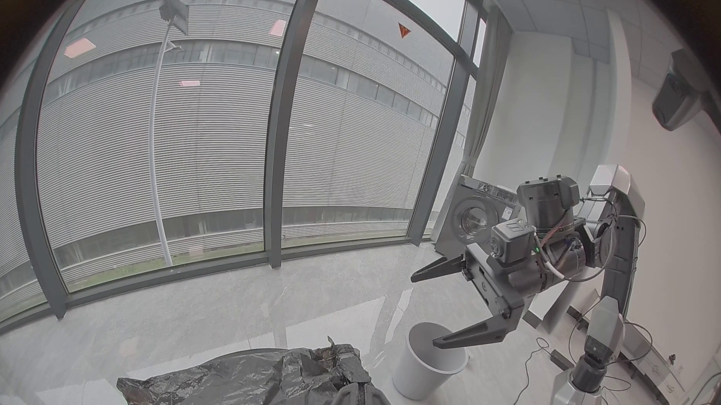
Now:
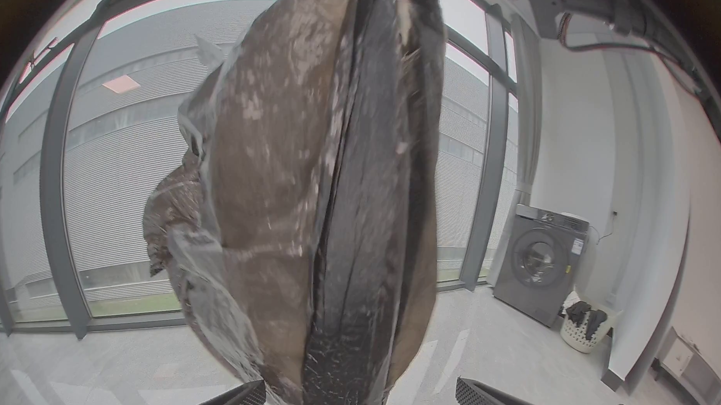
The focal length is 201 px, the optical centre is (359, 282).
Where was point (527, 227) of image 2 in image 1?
[467, 194]
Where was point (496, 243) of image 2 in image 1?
[439, 206]
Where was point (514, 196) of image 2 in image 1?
[459, 167]
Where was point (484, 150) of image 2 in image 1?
[439, 120]
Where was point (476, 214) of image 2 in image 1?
[424, 180]
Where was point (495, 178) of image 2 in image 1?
[443, 151]
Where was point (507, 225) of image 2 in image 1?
[450, 191]
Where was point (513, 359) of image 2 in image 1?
[448, 296]
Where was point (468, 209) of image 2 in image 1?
[417, 175]
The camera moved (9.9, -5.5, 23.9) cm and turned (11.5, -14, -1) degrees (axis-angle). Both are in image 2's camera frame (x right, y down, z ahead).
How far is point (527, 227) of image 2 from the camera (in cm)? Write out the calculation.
In image 1: (467, 194)
Lens distortion: too large to triangulate
Estimated depth ≈ 126.6 cm
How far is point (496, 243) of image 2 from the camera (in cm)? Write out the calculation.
In image 1: (439, 206)
Lens distortion: too large to triangulate
Estimated depth ≈ 170.4 cm
